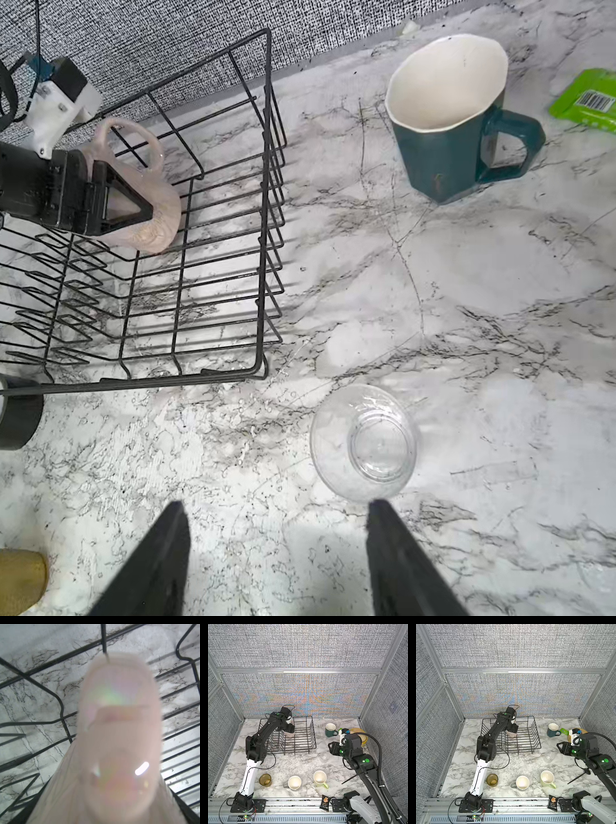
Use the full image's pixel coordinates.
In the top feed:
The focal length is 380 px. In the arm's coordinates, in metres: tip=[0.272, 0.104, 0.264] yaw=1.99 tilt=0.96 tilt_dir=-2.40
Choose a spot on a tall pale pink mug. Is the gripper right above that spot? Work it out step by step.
Tall pale pink mug: at (157, 224)
Spot straight below the gripper: (408, 506)
Offset right in the picture: about -0.220 m
Offset up in the picture: about 0.260 m
Picture right, in the arm's axes = (cos(yaw), sin(yaw)) = (cos(1.99), sin(1.99)) = (-0.407, 0.913)
Picture up, in the arm's axes = (-sin(yaw), cos(yaw)) = (-0.913, -0.407)
Move = offset right * picture right + offset up * picture up = -0.220 * (-0.407, 0.913) + 0.260 * (-0.913, -0.407) = (-0.148, -0.307) m
Goal = tip + move = (0.272, 0.104) + (-0.148, -0.307) = (0.124, -0.203) m
Distance to move = sqrt((-0.148)^2 + (-0.307)^2) = 0.341 m
Lined up (within 0.02 m)? 0.341 >= 0.02, so no
